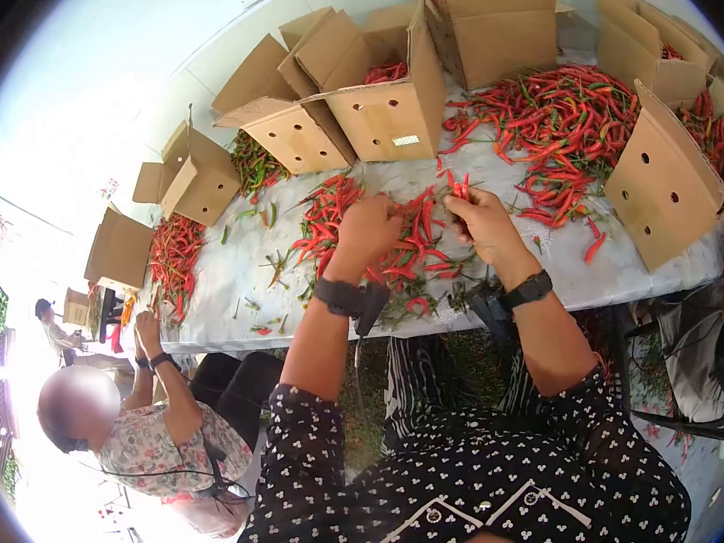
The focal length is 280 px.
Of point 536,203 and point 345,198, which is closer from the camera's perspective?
point 536,203

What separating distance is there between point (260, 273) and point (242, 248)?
4.01 inches

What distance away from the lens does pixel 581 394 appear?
0.216 meters

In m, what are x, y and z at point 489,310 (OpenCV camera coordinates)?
(0.152, 0.045, 0.304)

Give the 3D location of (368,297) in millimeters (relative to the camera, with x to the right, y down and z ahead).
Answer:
(8, 33, 352)

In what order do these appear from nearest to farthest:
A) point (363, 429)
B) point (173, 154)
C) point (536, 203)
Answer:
point (536, 203) → point (173, 154) → point (363, 429)

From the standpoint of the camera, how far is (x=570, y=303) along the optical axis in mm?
293

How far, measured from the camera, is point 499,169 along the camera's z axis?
1.325ft

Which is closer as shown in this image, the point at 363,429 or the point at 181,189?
the point at 181,189

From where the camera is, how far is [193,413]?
1.700 ft

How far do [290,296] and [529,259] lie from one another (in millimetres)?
378

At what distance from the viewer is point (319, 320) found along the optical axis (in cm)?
30.5

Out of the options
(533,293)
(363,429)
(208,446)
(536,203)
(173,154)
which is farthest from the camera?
(363,429)

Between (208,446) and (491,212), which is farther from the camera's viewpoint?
(208,446)

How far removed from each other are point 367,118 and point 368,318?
0.309m

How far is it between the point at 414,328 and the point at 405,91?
0.336 m

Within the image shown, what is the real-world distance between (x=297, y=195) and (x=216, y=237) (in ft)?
0.859

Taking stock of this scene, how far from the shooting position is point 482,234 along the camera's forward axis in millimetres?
292

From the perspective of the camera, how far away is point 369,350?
3.555 ft

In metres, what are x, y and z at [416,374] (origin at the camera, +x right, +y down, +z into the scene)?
(0.107, 0.204, 0.518)

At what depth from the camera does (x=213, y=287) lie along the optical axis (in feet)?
1.908

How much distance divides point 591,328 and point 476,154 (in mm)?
732

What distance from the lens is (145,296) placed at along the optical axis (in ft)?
2.508
